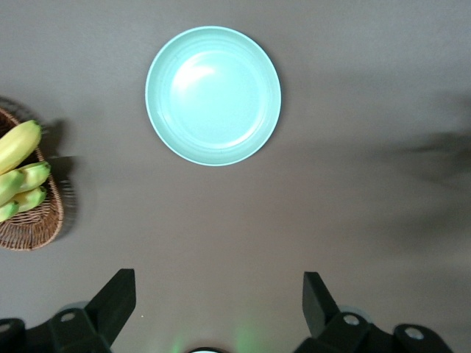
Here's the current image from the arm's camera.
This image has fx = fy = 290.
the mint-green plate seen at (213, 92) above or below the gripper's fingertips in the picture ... above
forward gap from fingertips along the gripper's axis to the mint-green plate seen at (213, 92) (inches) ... 11.1
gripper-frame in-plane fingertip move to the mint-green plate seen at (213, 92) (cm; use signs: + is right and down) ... -2.6, -17.0
